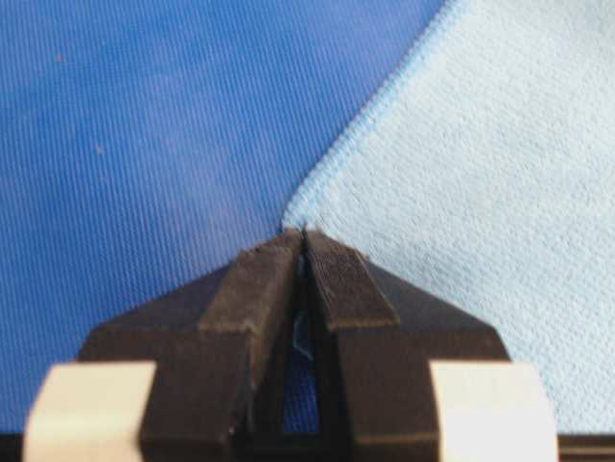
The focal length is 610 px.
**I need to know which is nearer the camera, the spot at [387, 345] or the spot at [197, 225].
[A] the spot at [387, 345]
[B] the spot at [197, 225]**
[A] the spot at [387, 345]

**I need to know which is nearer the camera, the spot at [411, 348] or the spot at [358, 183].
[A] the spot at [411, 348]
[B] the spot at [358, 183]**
[A] the spot at [411, 348]

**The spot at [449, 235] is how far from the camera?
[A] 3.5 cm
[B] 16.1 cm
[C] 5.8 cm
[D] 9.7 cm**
[B] 16.1 cm

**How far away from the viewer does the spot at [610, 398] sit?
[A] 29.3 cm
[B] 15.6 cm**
[B] 15.6 cm

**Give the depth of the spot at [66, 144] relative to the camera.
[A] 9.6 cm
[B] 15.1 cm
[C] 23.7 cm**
[B] 15.1 cm

